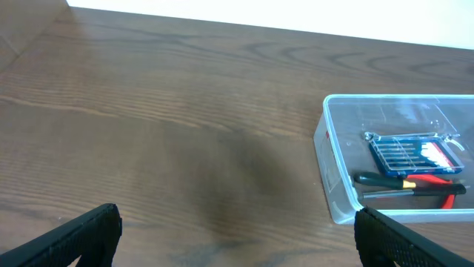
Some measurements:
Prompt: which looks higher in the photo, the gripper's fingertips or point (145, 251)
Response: the gripper's fingertips

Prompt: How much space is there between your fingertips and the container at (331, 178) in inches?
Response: 11.0 in

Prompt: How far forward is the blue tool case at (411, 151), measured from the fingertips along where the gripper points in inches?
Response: 11.4 in

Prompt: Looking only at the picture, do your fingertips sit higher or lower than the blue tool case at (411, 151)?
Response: lower

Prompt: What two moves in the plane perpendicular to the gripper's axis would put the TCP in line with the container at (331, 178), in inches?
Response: right 5.2 in, down 5.3 in

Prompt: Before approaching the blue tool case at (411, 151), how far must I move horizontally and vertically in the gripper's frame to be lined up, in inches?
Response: right 11.8 in, down 5.5 in

